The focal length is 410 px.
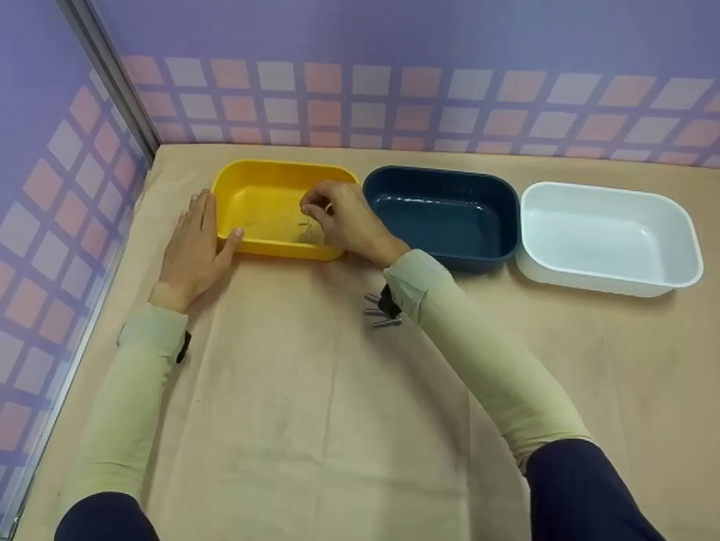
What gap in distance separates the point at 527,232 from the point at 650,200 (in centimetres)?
20.0

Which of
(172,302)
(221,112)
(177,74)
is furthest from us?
(221,112)

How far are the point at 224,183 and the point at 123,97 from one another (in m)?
0.227

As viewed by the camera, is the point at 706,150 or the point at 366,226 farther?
the point at 706,150

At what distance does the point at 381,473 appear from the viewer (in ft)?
1.760

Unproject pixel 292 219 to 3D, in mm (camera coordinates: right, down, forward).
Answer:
(-119, -90, 720)

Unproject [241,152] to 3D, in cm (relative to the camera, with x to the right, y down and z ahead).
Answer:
(-23.7, -23.4, 80.6)

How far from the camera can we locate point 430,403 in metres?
0.580

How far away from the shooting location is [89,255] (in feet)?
2.141

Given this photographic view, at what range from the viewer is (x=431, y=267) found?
50.1cm

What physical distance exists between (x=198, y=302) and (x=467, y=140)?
55.1cm

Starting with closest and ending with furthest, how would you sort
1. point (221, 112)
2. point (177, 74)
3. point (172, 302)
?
1. point (172, 302)
2. point (177, 74)
3. point (221, 112)

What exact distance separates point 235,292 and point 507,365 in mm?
414

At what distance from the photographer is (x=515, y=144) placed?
779 millimetres

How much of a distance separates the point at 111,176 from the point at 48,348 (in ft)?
1.021

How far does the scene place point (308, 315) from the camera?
63.8 centimetres

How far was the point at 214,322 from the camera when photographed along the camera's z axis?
2.038 ft

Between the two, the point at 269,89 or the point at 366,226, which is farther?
the point at 269,89

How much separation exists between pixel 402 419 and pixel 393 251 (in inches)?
9.19

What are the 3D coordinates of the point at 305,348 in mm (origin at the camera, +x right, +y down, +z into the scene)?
(-82, 116, 611)

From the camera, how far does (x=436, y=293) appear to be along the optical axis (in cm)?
48.3

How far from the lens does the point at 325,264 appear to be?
678mm

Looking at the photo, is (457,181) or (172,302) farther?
(457,181)
